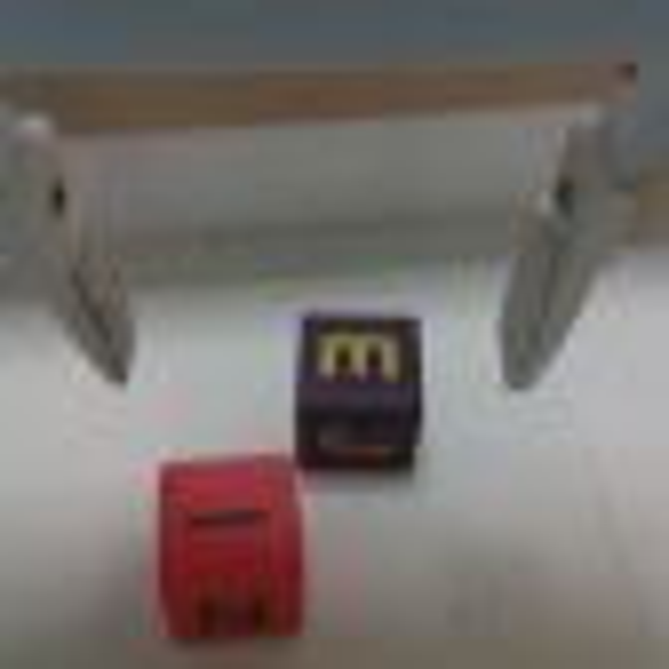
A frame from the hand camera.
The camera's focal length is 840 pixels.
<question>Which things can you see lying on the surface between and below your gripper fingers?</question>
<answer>A red block and a purple block</answer>
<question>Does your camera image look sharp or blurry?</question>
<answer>Blurry</answer>
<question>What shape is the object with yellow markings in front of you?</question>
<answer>A cube</answer>
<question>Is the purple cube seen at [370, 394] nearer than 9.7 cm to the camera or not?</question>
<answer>no</answer>
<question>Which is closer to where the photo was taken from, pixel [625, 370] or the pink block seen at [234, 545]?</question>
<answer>The pink block seen at [234, 545], by the look of it.</answer>
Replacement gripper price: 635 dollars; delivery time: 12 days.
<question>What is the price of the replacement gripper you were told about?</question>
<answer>635 dollars</answer>
